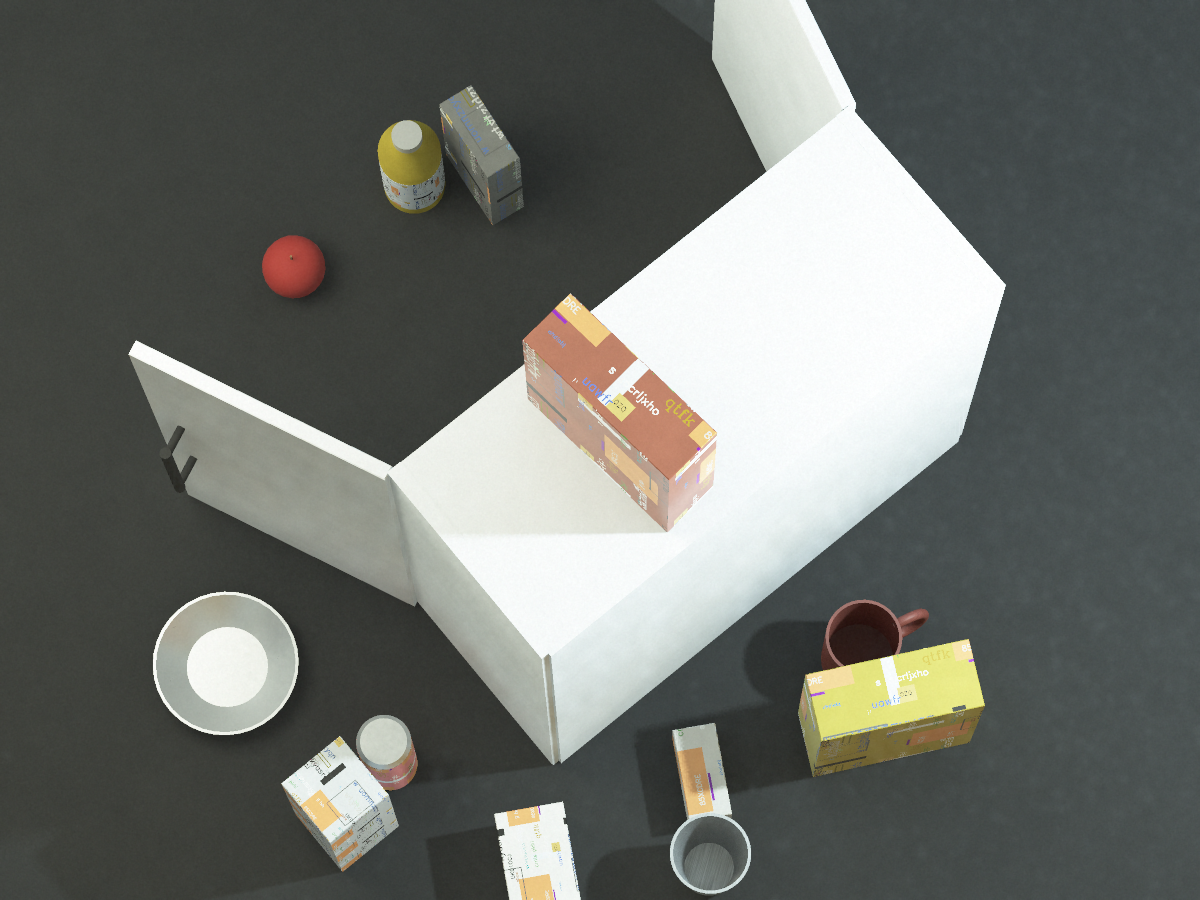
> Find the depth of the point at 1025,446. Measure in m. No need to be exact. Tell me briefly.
Estimated at 4.6 meters.
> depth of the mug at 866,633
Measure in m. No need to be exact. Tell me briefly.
4.6 meters or so.
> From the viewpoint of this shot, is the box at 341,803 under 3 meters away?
No.
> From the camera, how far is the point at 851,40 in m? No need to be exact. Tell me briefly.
About 4.7 meters from the camera.
